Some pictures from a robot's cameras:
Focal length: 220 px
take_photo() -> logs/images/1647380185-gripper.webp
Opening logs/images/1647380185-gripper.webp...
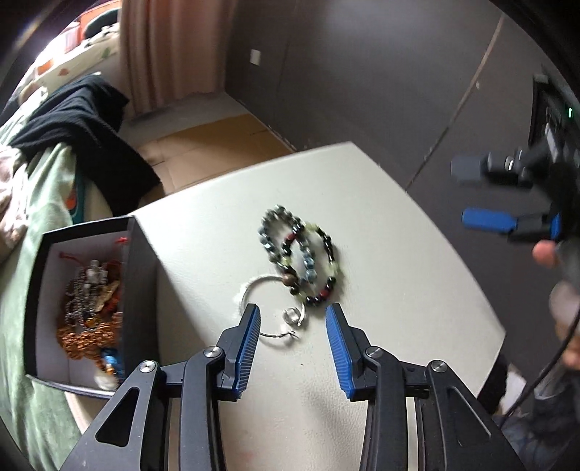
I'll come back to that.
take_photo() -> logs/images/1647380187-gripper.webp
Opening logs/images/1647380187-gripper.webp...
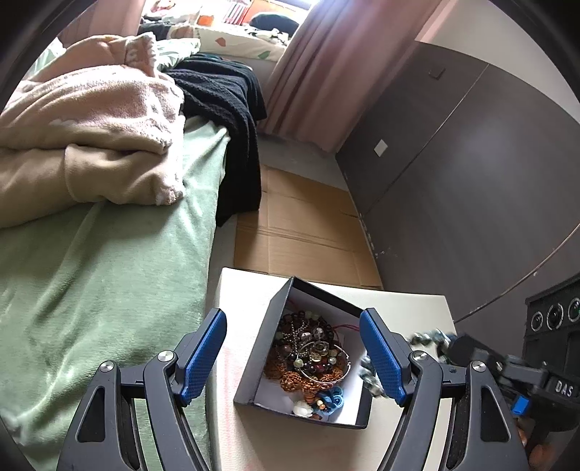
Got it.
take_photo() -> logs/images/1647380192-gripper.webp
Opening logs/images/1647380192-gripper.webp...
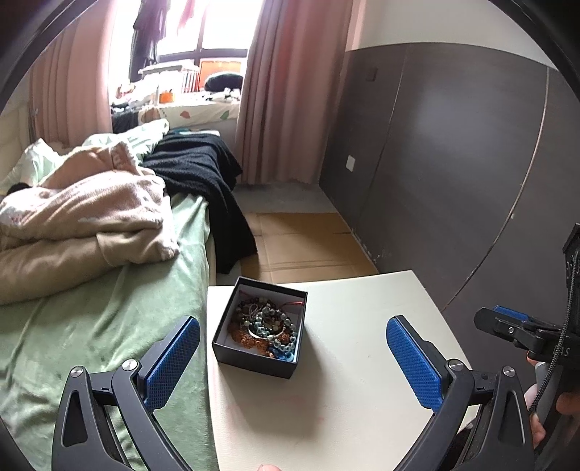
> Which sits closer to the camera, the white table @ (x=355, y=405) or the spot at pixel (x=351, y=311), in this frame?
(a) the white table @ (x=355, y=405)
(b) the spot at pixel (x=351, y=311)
a
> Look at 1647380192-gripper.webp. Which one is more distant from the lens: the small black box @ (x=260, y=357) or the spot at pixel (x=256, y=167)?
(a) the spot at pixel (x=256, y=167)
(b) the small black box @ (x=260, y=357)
a
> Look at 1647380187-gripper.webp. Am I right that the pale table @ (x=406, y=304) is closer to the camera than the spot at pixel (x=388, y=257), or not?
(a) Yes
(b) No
a
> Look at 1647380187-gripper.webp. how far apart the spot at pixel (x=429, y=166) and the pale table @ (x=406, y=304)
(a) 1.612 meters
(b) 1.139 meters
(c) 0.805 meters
c
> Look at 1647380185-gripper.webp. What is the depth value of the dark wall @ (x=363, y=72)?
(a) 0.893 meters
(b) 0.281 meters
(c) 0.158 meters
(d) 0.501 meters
d
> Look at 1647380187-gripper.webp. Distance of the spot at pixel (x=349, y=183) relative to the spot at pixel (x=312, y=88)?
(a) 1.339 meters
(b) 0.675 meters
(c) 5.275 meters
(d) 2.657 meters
b
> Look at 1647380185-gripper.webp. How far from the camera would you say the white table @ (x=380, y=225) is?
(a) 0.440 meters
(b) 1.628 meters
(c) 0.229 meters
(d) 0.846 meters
c
